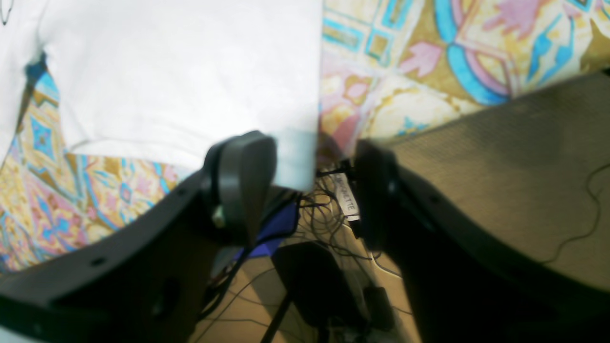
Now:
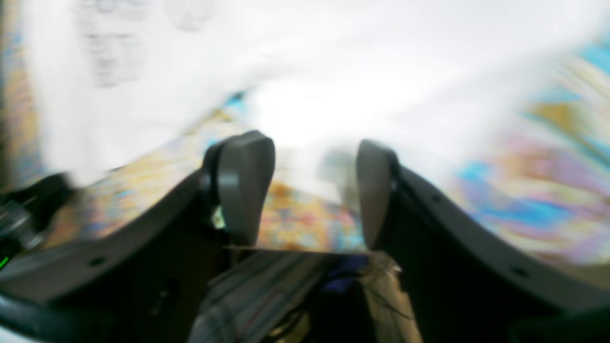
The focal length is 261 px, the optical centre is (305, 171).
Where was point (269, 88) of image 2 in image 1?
[57, 44]
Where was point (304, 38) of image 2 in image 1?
out of view
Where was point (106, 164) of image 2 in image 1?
out of view
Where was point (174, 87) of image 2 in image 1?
out of view
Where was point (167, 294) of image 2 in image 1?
on the gripper
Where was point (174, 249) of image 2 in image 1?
on the gripper
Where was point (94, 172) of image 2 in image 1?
out of view
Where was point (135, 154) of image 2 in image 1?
out of view
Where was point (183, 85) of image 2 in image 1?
out of view
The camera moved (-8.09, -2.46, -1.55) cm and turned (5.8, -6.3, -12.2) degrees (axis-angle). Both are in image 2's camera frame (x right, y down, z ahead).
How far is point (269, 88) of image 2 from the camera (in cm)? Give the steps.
In image 1: (57, 44)
Lens distortion: small
With the camera's turn undone = (57, 44) rotated by (-5.8, 6.3, 12.2) degrees = (141, 44)
Shift in x = 141 - 269 = -128 px
Pixels from centre = 141 - 305 = -164 px
Depth = (focal length * move right - pixels from centre * move ahead) / shift = (261 * (-8.09) - (-164) * (-1.55)) / (-128) = (-2111.49 - 254.2) / (-128) = -2365.69 / (-128) = 18.5 cm
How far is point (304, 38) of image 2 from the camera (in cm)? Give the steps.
In image 1: out of view, so can't triangulate
Depth ≈ 16.0 cm
